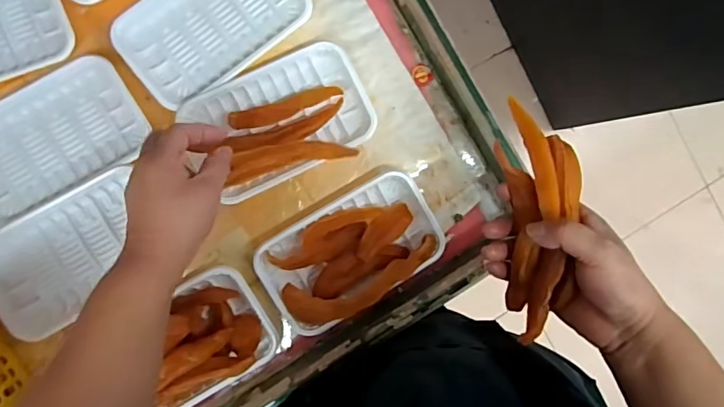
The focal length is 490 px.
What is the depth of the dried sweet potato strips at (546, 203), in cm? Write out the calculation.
Edge pixels: (512, 97), (529, 344)
Actual size ≈ 18.3 cm
Size in pixels = √((529 − 512)² + (344 − 97)²) = 248 px
Distance from the camera = focal length × actual size ÷ size in pixels = 490 × 18.3 ÷ 248 = 36.2 cm
